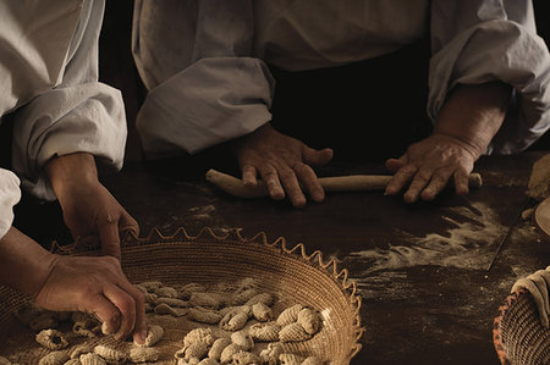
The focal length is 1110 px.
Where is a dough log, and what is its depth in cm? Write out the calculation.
Position in the image: (325, 183)
Edges: (213, 183), (479, 181)
Apparent size = sqrt((479 - 213)^2 + (183 - 181)^2) = 266 px
Actual size: about 39.4 cm
Depth = focal length * actual size / apparent size = 1110 * 39.4 / 266 = 164.4 cm
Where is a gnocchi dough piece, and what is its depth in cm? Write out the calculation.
Position in the image: (169, 310)
Edges: (154, 308), (186, 313)
Apparent size = sqrt((186 - 154)^2 + (313 - 308)^2) = 32 px
Actual size: about 4.0 cm
Depth = focal length * actual size / apparent size = 1110 * 4.0 / 32 = 138.8 cm
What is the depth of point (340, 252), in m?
1.487
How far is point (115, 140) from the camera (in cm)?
153.4
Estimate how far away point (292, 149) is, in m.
1.716
